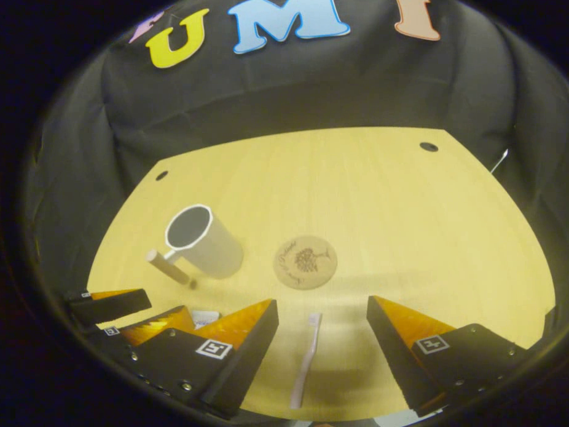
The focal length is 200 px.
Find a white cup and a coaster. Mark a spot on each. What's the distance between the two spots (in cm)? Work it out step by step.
White cup: at (201, 242), depth ≈ 19.7 cm
Coaster: at (305, 259), depth ≈ 28.4 cm
Difference in the image plane ≈ 11.6 cm
Depth difference = 28.4 - 19.7 = 8.7 cm
Distance = √(difference in the image plane² + depth difference²) = √(11.6² + 8.7²) = 14.5 cm
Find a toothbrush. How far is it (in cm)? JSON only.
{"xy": [305, 370], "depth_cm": 17.5}
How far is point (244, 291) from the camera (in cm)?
25.8
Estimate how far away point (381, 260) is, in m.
0.269
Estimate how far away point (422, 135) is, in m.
0.503
